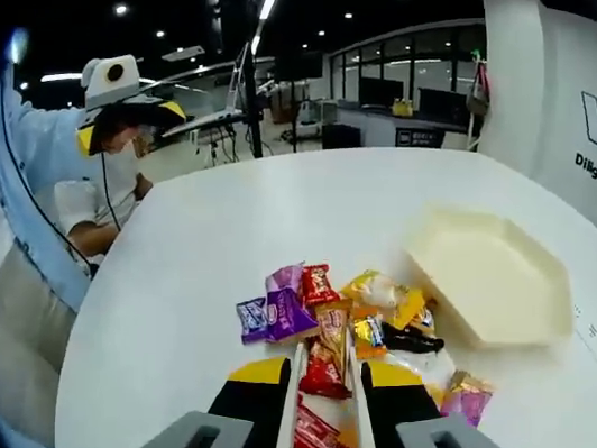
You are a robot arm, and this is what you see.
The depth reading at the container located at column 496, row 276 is 187 millimetres.
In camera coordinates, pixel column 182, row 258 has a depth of 270 millimetres.
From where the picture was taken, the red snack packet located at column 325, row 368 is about 127 millimetres away.
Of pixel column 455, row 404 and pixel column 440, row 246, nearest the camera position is pixel column 455, row 404.
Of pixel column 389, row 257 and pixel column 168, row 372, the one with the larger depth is pixel column 389, row 257.
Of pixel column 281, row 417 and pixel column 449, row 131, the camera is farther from pixel column 449, row 131.
